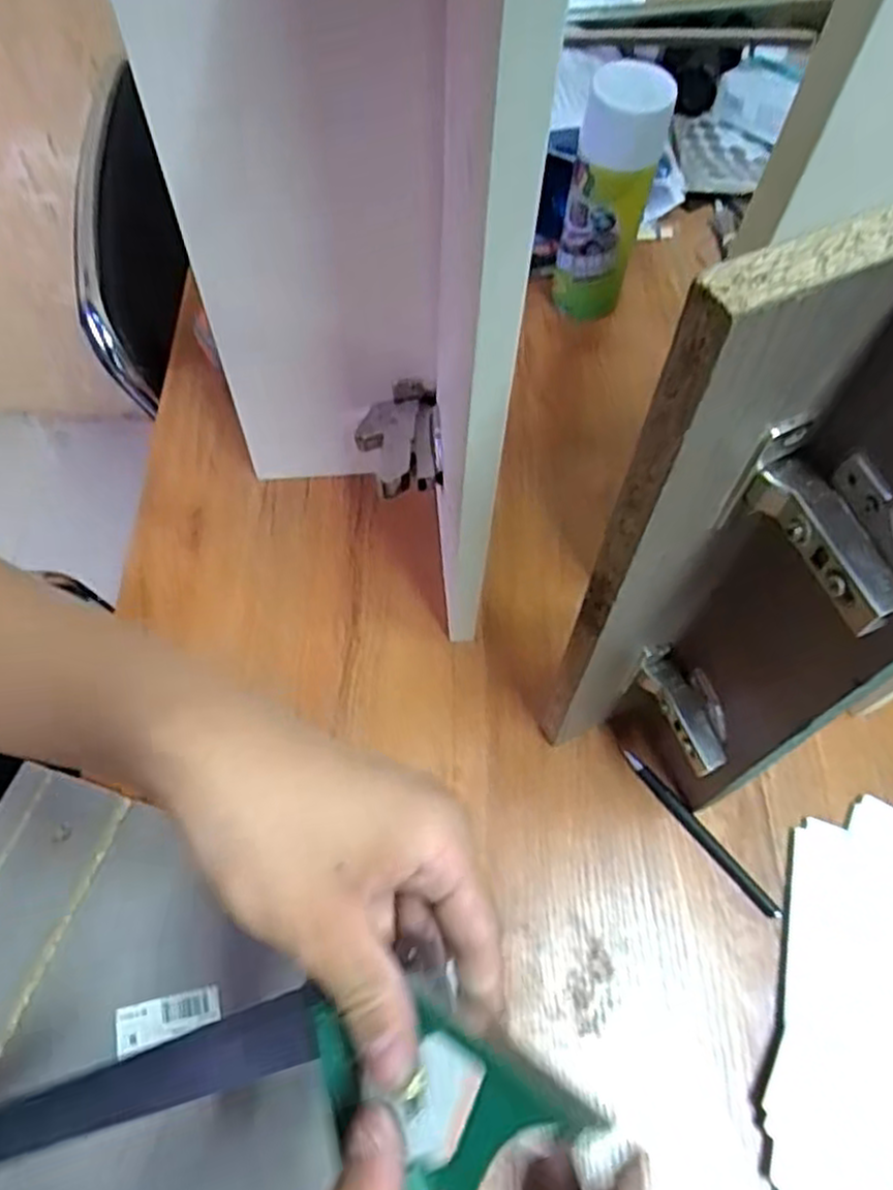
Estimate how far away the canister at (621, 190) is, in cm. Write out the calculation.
Opposite edges: (641, 61), (580, 320)
Physical size ~ 23.3 cm
Size in the image = sqrt((641 - 580)**2 + (320 - 61)**2) = 266 px
Focal length ~ 790 px
Distance = focal length * physical size / size in the image = 790 * 23.3 / 266 = 69.2 cm
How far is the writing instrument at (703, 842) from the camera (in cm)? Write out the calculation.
Opposite edges: (623, 749), (778, 919)
Physical size ~ 15.4 cm
Size in the image = sqrt((778 - 623)**2 + (919 - 749)**2) = 230 px
Distance = focal length * physical size / size in the image = 790 * 15.4 / 230 = 52.9 cm
